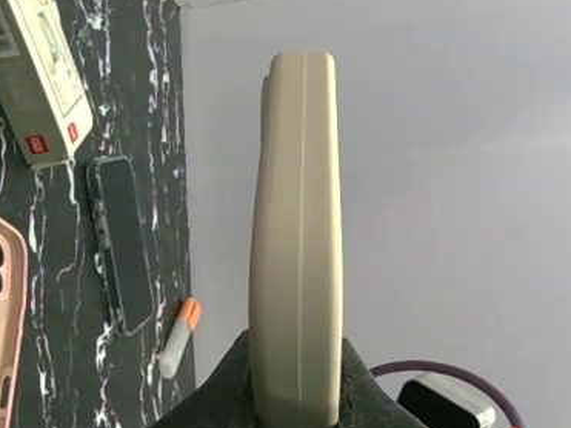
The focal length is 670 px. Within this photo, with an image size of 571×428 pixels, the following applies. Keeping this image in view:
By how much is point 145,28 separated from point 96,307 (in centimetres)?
34.1

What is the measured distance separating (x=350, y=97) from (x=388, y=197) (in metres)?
0.139

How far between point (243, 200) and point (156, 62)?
19.7 cm

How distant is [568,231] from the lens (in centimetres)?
76.8

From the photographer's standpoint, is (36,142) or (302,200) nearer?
(302,200)

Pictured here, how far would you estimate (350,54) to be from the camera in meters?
0.866

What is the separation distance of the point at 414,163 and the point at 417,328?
201 mm

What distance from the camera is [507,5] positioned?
33.29 inches

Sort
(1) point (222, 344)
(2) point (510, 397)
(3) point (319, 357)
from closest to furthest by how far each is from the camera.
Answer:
1. (3) point (319, 357)
2. (2) point (510, 397)
3. (1) point (222, 344)

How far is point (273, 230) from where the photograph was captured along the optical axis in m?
0.098

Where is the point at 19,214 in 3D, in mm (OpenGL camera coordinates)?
(-174, -1, -442)

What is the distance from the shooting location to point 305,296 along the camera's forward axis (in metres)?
0.094

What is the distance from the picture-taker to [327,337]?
94mm

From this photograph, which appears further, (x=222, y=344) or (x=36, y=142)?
(x=222, y=344)

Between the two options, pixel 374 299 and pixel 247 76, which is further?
pixel 247 76

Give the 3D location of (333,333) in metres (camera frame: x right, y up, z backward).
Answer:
(0.007, -0.017, -0.094)

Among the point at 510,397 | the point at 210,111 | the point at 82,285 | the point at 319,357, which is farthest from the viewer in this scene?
the point at 210,111

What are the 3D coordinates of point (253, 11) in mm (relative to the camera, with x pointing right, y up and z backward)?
(-42, 265, -903)

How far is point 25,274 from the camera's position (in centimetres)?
41.4

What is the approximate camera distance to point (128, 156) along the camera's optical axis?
0.645m

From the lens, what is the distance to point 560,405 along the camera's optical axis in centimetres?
72.5

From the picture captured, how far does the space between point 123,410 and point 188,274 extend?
0.244m

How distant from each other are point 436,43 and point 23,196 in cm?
57.6
